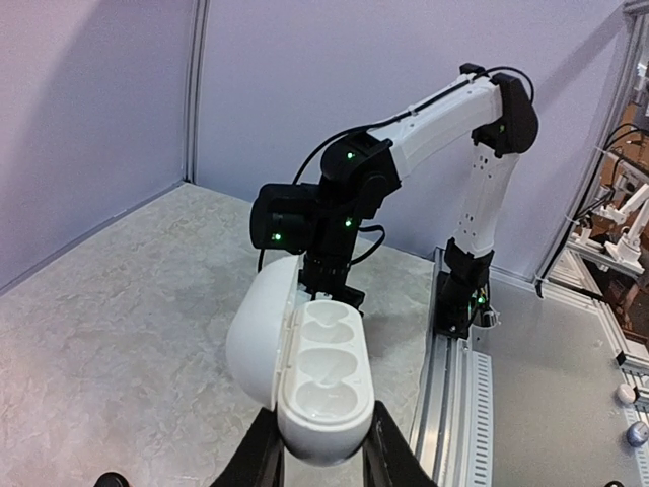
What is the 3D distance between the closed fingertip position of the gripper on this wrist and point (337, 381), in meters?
0.022

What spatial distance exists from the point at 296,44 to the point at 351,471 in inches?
32.92

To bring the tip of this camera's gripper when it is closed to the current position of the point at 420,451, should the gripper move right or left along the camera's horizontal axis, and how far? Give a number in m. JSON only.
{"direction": "right", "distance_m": 0.129}

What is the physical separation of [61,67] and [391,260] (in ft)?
2.620

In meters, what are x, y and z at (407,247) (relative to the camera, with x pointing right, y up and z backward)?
(0.219, -0.020, -0.870)

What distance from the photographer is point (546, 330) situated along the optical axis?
2.076 ft

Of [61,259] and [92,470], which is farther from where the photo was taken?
[61,259]

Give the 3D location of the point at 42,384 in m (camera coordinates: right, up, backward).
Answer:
(-0.386, -0.200, -0.339)

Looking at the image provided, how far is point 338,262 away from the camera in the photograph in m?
0.401

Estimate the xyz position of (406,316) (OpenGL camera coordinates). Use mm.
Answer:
(155, -141, -613)

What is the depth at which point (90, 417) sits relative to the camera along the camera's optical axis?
329mm

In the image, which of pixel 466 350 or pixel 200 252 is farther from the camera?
pixel 200 252

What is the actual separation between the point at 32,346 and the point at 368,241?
28.51 inches

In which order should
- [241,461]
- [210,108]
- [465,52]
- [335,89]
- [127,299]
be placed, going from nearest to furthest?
1. [241,461]
2. [127,299]
3. [465,52]
4. [335,89]
5. [210,108]

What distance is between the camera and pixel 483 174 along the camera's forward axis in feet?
1.563

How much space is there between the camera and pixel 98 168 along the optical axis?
25.48 inches

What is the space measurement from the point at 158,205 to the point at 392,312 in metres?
0.604

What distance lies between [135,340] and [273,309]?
47.3 cm

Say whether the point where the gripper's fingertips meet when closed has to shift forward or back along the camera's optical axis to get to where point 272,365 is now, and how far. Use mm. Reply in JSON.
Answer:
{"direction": "back", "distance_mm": 21}

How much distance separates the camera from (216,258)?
662 millimetres

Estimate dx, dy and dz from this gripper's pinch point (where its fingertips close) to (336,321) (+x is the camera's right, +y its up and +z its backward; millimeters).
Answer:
(4, 28, -8)

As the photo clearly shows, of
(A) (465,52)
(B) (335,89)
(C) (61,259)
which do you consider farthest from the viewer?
(B) (335,89)

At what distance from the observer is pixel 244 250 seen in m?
0.703

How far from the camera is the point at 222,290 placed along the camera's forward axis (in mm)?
587

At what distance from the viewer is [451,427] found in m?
0.418

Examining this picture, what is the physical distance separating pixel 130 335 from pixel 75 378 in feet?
0.370

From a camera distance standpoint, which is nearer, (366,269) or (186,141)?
(366,269)
